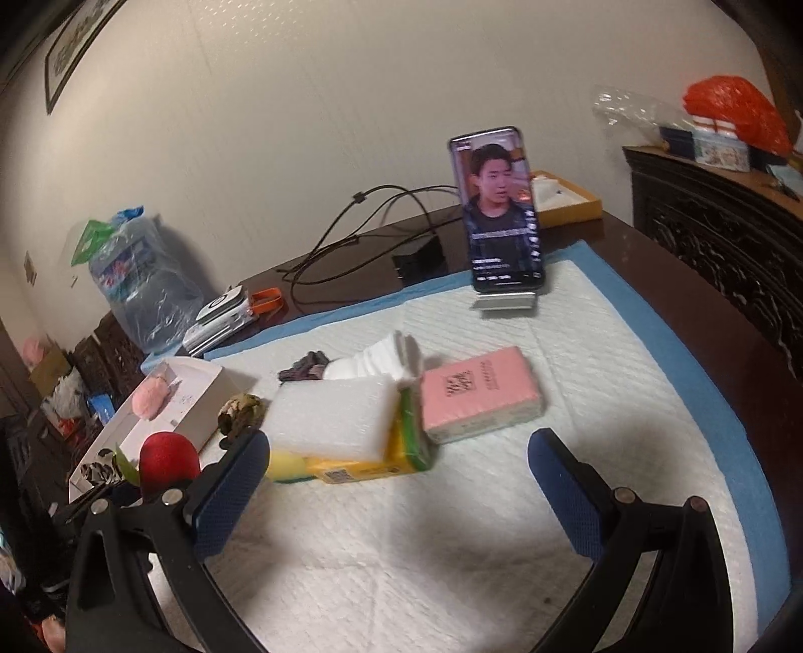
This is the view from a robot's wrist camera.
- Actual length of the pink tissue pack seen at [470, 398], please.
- 7.1 centimeters
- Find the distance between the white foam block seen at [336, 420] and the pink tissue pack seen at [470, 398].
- 8.0 centimeters
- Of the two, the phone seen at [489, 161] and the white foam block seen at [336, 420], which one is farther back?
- the phone
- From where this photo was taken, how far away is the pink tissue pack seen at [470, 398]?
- 17.9 centimeters
